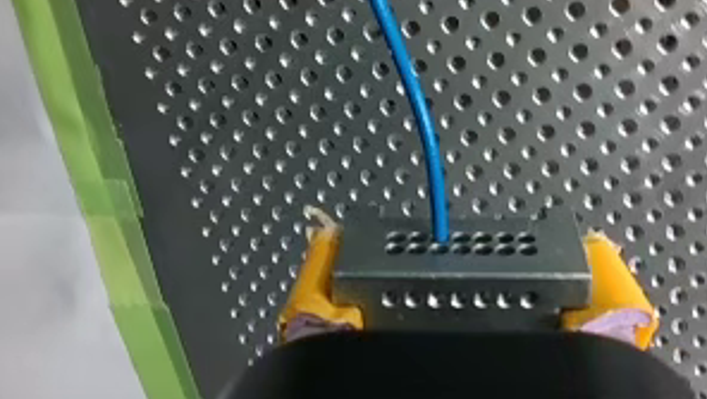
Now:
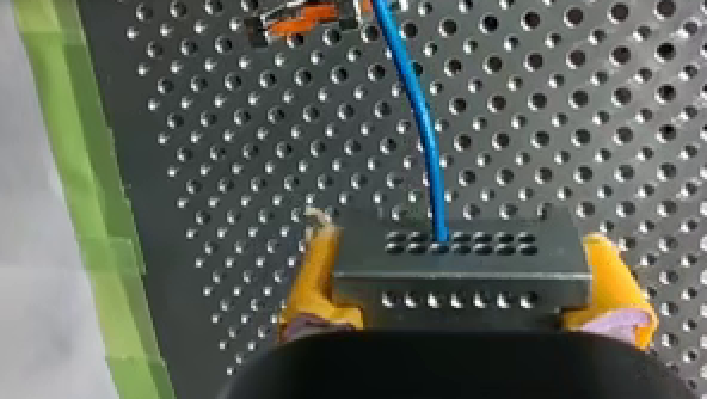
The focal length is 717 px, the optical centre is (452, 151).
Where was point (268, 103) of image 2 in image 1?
[254, 30]
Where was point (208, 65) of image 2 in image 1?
out of view
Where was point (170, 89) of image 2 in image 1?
[154, 19]
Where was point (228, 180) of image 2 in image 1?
[219, 115]
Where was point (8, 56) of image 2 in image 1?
out of view
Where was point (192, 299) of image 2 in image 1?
[191, 240]
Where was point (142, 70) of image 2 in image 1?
[124, 0]
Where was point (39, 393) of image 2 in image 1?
[45, 343]
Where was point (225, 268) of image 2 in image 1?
[222, 208]
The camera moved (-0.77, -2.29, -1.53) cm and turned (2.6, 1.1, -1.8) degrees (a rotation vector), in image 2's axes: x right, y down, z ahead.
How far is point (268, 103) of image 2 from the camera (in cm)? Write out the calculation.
In image 1: (254, 30)
Lens distortion: small
Corrected for the turn = (254, 30) rotated by (-2.6, -1.1, 1.8) degrees = (244, 56)
Shift in y = 56 − 103 = -47 px
Pixels from centre = 56 − 151 = -95 px
Depth = (focal length × move down − pixels from centre × move ahead) ÷ shift = (717 × (-2.29) − (-95) × (-1.53)) ÷ (-47) = (-1641.93 − 145.35) ÷ (-47) = -1787.28 ÷ (-47) = 38.0 cm
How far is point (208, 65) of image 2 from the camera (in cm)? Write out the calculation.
In image 1: out of view, so can't triangulate
Depth ≈ 38.3 cm
